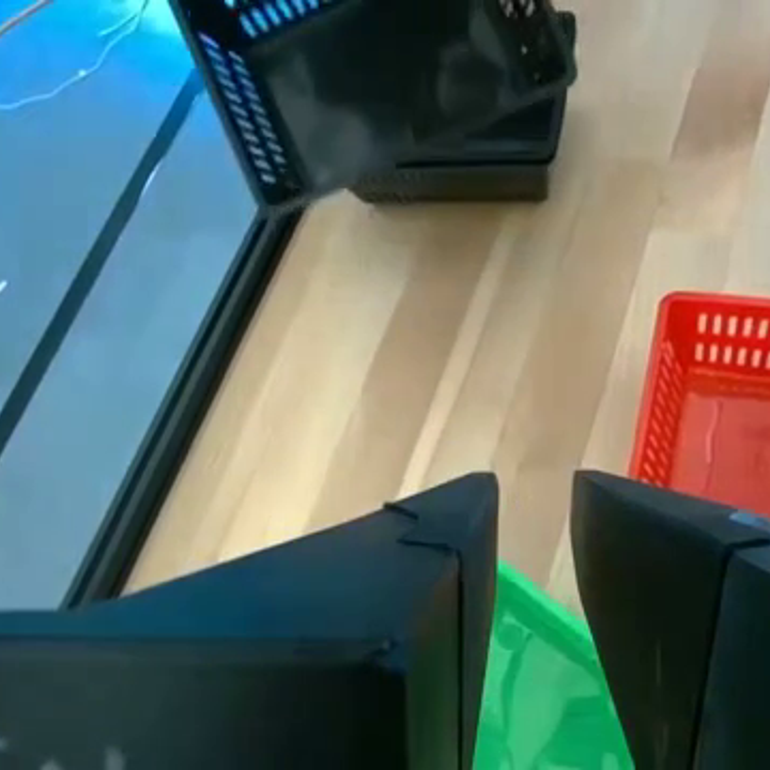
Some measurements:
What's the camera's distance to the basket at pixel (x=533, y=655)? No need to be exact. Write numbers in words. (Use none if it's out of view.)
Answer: Thirty-two centimetres
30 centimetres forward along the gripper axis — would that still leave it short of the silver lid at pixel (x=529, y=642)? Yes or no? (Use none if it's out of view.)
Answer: none
